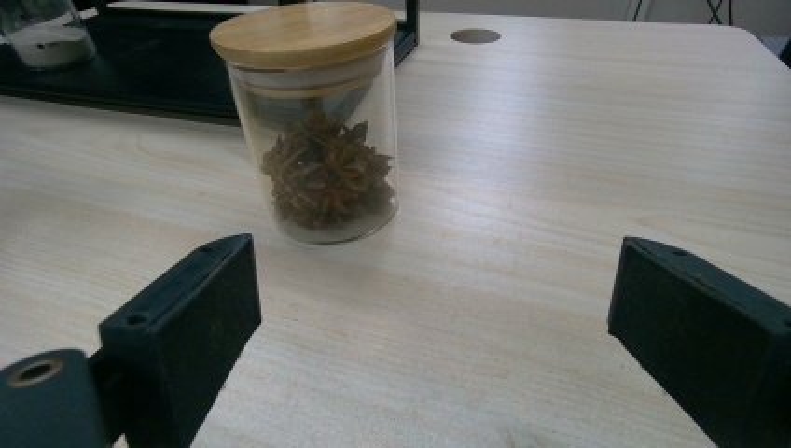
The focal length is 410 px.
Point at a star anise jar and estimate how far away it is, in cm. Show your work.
Location: (318, 127)
Endpoints: (242, 123), (394, 121)
Apparent span = sqrt((394 - 242)^2 + (123 - 121)^2) = 152 px
Physical span ≈ 5.9 cm
Distance from the camera = focal length * physical span / apparent span = 410 * 5.9 / 152 = 15.9 cm
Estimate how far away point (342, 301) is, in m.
0.159
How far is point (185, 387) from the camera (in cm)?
6.2
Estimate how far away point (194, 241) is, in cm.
18.7
